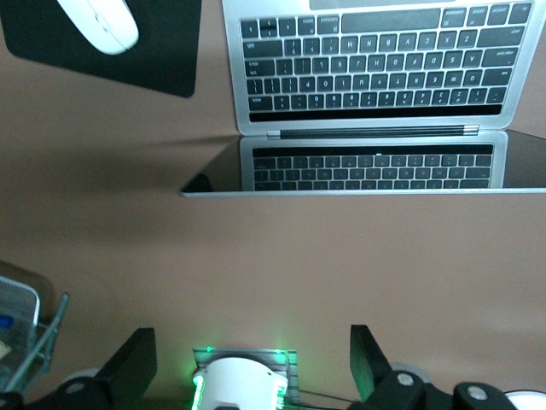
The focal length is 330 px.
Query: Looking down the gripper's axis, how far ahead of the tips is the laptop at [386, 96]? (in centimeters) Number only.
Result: 20
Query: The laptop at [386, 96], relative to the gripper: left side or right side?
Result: right
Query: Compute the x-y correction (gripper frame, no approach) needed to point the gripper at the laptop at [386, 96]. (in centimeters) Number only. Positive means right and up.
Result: 13, 17
